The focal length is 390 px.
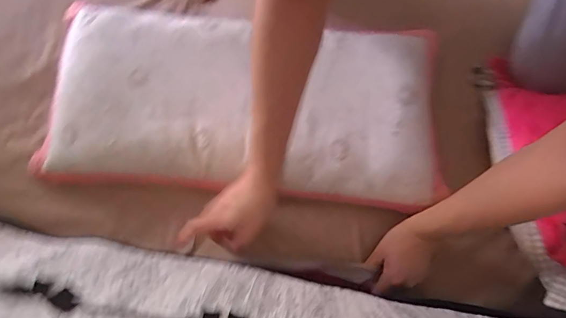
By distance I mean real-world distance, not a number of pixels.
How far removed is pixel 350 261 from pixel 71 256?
36.7 centimetres

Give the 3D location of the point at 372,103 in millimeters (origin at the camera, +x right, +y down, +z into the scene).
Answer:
(130, -81, 583)

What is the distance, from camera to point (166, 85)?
0.585 meters

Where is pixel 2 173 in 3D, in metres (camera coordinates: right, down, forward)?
(-0.450, 0.023, 0.603)

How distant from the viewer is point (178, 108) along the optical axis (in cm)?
57.9

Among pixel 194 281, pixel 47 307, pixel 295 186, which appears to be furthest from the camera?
pixel 295 186

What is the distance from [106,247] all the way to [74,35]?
36.2 centimetres

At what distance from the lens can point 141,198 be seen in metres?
0.571

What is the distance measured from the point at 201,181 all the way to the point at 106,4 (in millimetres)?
357

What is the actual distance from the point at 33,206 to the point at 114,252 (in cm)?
23.6

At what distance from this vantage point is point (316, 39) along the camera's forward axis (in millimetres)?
419

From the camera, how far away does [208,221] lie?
0.505 m

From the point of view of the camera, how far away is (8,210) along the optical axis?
579 mm

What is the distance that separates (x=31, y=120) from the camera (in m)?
0.632

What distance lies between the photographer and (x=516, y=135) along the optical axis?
59.6 centimetres

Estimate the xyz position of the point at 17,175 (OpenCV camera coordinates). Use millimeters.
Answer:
(-424, 26, 602)

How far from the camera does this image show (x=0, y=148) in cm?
61.8

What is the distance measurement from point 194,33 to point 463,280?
0.548 m

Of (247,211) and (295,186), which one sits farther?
(295,186)

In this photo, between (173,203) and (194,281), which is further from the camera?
(173,203)

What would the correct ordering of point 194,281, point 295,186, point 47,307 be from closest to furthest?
point 47,307 → point 194,281 → point 295,186

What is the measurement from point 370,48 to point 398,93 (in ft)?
0.286

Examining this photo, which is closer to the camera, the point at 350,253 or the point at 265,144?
the point at 265,144
